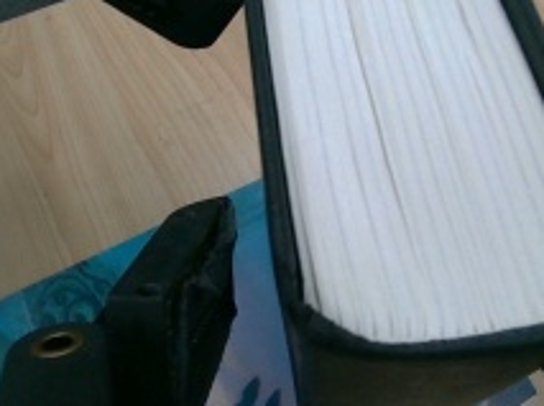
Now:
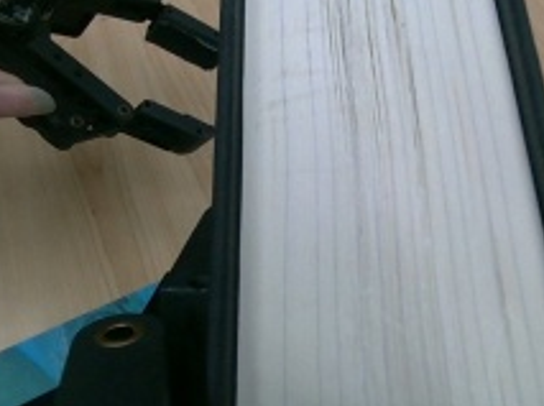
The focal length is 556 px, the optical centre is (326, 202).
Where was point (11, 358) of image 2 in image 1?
out of view
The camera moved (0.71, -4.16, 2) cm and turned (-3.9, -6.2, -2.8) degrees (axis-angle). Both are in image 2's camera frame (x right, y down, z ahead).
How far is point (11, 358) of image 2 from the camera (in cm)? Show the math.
In image 1: out of view, so can't triangulate
Estimated depth: about 26.2 cm
